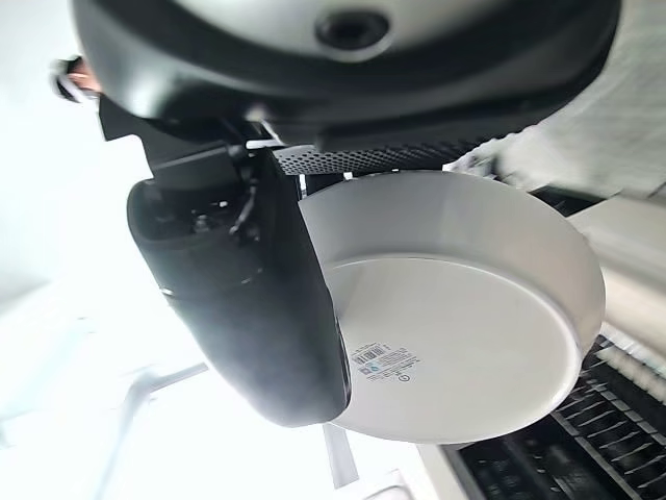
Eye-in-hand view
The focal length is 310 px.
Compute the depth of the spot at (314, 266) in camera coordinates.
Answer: 6.6 centimetres.
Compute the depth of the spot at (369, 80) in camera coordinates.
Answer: 4.4 centimetres.
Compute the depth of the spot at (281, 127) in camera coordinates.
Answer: 5.1 centimetres.
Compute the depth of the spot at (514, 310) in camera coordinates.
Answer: 10.0 centimetres.
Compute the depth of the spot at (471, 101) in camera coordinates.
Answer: 4.8 centimetres.
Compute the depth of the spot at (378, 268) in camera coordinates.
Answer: 9.4 centimetres.
